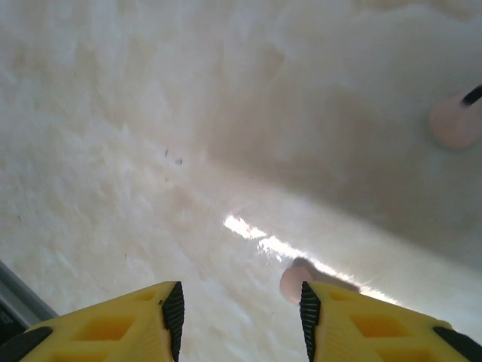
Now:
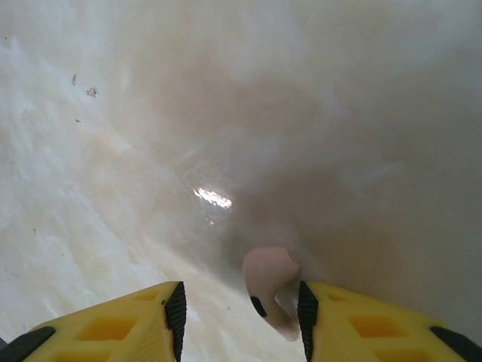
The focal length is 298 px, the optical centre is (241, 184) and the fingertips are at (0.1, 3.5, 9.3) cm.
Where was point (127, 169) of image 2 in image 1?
[201, 213]
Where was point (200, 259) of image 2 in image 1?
[253, 277]
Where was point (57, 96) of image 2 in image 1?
[153, 162]
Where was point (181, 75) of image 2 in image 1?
[243, 153]
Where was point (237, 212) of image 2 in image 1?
[280, 243]
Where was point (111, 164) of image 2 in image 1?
[189, 209]
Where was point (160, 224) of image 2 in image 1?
[224, 251]
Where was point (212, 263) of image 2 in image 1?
[261, 279]
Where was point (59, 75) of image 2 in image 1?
[155, 149]
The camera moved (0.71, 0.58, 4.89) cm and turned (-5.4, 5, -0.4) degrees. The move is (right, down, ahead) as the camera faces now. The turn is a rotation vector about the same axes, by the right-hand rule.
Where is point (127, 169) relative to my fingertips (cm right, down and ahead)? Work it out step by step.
In image 1: (201, 213)
Lens distortion: small
With the camera's turn undone = (201, 213) rotated by (5.4, -5, 0.4) degrees = (174, 185)
Parallax in x = 174 - 127 = 47 px
Pixels from centre = 174 - 241 = -67 px
Depth = (focal length · move right - pixels from centre · move ahead) / parallax = (298 · 0.71 - (-67) · 4.89) / 47 = (211.58 - (-327.63)) / 47 = 539.21 / 47 = 11.5 cm
Right of the camera = (x - centre x) · depth / focal length = (127 - 241) · 11.5 / 298 = -4.4 cm
Down from the camera = (y - centre y) · depth / focal length = (169 - 184) · 11.5 / 298 = -0.6 cm
From the fingertips = (right, down, depth) - fingertips = (-4.4, -0.6, 11.5) - (0.1, 3.5, 9.3) = (-4.5, -4.1, 2.2) cm
Between the fingers? no
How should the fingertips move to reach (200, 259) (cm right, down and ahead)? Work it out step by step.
In image 1: (253, 277)
Lens distortion: small
With the camera's turn undone = (253, 277) rotated by (5.4, -5, 0.4) degrees = (226, 247)
Parallax in x = 226 - 200 = 26 px
Pixels from centre = 226 - 241 = -15 px
Depth = (focal length · move right - pixels from centre · move ahead) / parallax = (298 · 0.71 - (-15) · 4.89) / 26 = (211.58 - (-73.35)) / 26 = 284.93 / 26 = 11.0 cm
Right of the camera = (x - centre x) · depth / focal length = (200 - 241) · 11.0 / 298 = -1.5 cm
Down from the camera = (y - centre y) · depth / focal length = (259 - 184) · 11.0 / 298 = 2.8 cm
From the fingertips = (right, down, depth) - fingertips = (-1.5, 2.8, 11.0) - (0.1, 3.5, 9.3) = (-1.6, -0.7, 1.7) cm
Between the fingers? no
